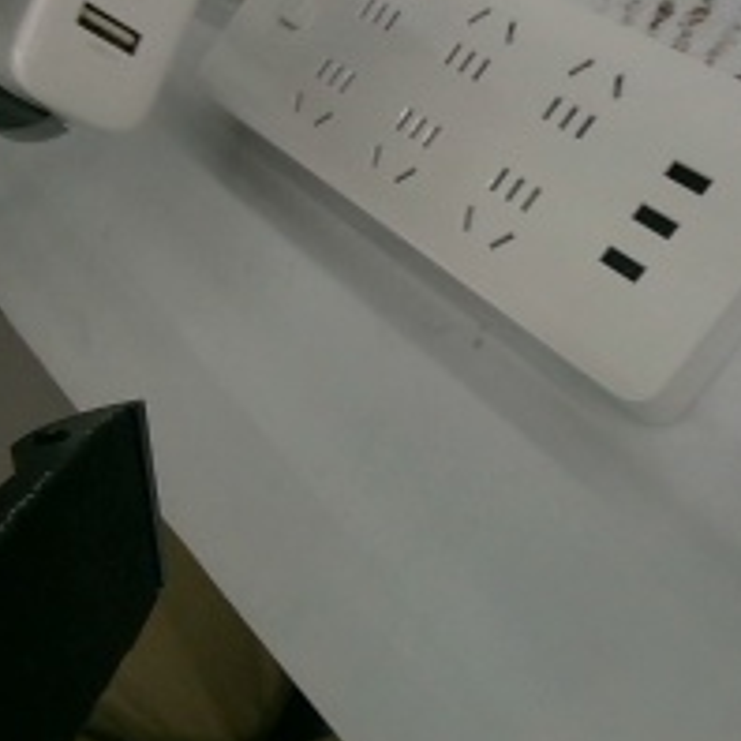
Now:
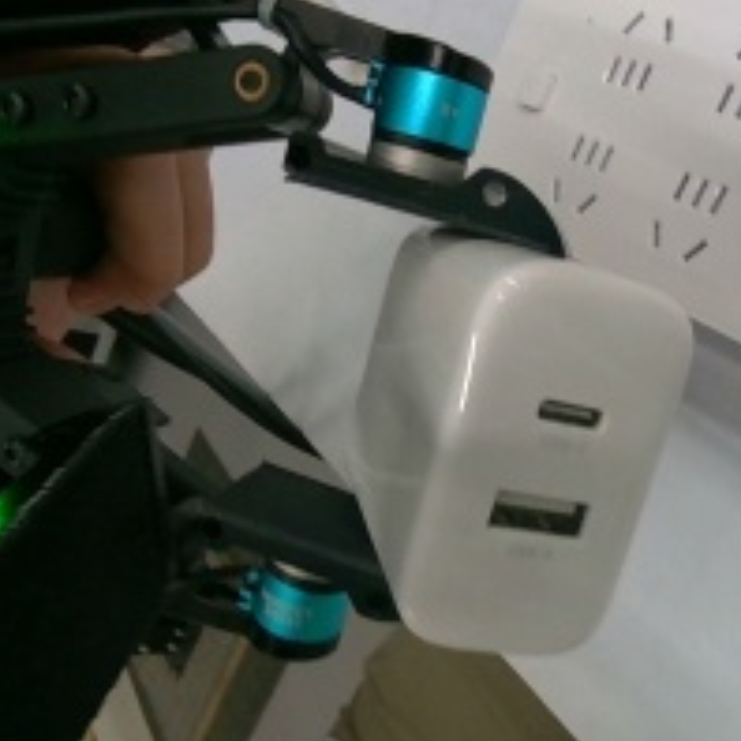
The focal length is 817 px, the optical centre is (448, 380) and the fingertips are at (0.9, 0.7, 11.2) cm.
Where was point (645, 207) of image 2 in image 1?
[371, 132]
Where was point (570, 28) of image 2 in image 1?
out of view
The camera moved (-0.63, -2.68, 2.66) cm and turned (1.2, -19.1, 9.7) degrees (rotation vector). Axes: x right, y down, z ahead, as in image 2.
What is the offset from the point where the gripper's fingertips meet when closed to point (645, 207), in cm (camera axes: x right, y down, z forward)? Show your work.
In image 1: (371, 132)
Lens distortion: small
With the camera's turn undone = (371, 132) rotated by (-1.2, 19.1, -9.7) degrees = (605, 140)
Parallax in y = 140 - 207 = -67 px
Pixels from centre = 140 - 380 = -240 px
Depth = (focal length × move down - pixels from centre × move ahead) / parallax = (817 × (-2.68) - (-240) × 2.66) / (-67) = (-2189.56 - (-638.4)) / (-67) = -1551.16 / (-67) = 23.2 cm
Right of the camera = (x - centre x) × depth / focal length = (645 - 448) × 23.2 / 817 = 5.6 cm
Down from the camera = (y - centre y) × depth / focal length = (207 - 380) × 23.2 / 817 = -4.9 cm
From the fingertips = (right, down, depth) - fingertips = (5.6, -4.9, 23.2) - (0.9, 0.7, 11.2) = (4.7, -5.6, 12.0) cm
Between the fingers? no
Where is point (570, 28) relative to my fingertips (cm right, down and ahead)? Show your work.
In image 1: out of view, so can't triangulate
Depth ≈ 26.0 cm
Right of the camera = (x - centre x) × depth / focal length = (570 - 448) × 26.0 / 817 = 3.9 cm
Down from the camera = (y - centre y) × depth / focal length = (28 - 380) × 26.0 / 817 = -11.2 cm
From the fingertips = (right, down, depth) - fingertips = (3.9, -11.2, 26.0) - (0.9, 0.7, 11.2) = (3.0, -11.9, 14.8) cm
Between the fingers? no
